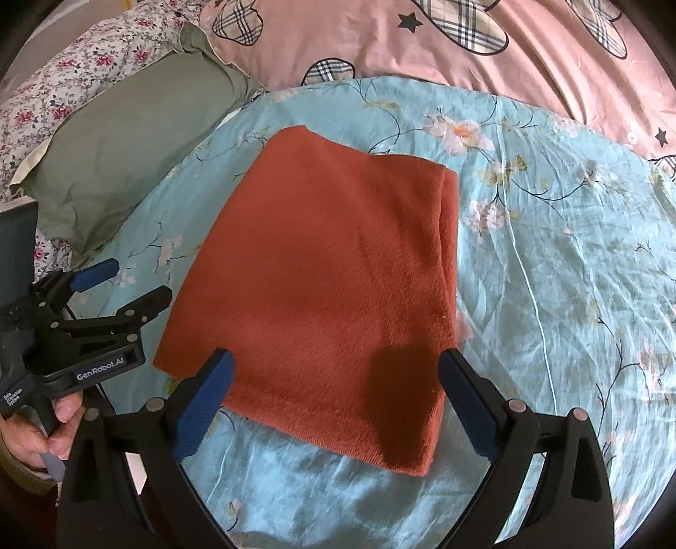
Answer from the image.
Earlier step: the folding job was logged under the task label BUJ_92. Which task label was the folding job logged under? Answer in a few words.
BUJ_92
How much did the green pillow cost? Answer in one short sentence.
I can't tell the pillow's price from a photo.
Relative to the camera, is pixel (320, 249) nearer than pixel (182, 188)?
Yes.
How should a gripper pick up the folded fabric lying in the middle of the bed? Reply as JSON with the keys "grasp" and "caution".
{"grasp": "pinch the layers together along a folded edge and lift slowly", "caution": "avoid catching the bedsheet underneath or letting the folds come open"}
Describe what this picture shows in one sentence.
A folded rust-coloured cloth lies on a blue floral bedsheet between the jaws of a gripper, with a green pillow, pink patterned fabric and a hand holding another gripper device around it.
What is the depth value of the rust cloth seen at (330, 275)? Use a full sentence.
By my estimate, the rust cloth seen at (330, 275) is 19.3 centimeters from the camera.
